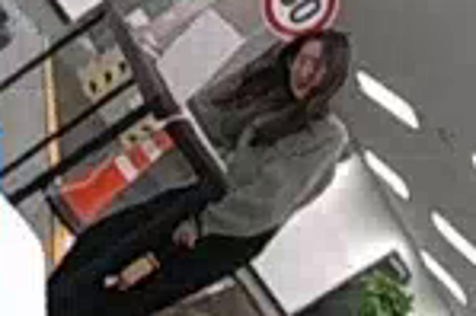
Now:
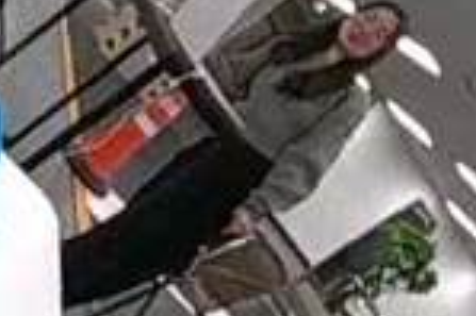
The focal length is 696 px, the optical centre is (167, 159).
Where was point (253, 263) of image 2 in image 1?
[232, 310]
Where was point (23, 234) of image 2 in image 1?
[9, 268]
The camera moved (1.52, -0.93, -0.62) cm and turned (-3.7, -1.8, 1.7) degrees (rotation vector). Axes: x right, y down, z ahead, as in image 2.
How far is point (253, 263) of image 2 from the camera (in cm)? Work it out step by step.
Match in image 1: (232, 310)
Lens distortion: small
With the camera's turn undone = (232, 310) rotated by (3.7, 1.8, -1.7) degrees = (257, 262)
Disparity in x = 257 - 253 = 4 px, too small to triangulate
Estimated depth ≈ 274.0 cm
